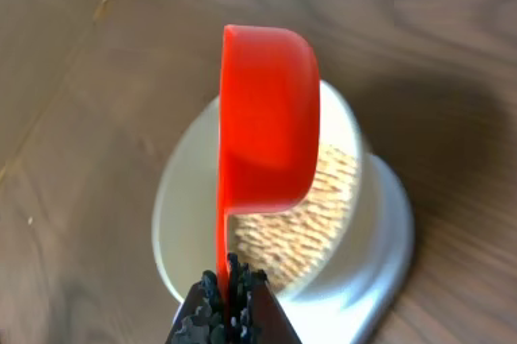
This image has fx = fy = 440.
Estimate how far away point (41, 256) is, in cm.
68.4
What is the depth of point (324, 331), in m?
0.290
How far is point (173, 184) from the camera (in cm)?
34.7
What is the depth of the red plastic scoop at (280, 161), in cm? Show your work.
Actual size: about 2.4 cm
Opposite edges: (219, 160), (315, 163)
Size in the image = sqrt((315 - 219)^2 + (163 - 160)^2) = 96 px
Distance from the camera = focal length * actual size / size in the image = 440 * 2.4 / 96 = 11.0 cm
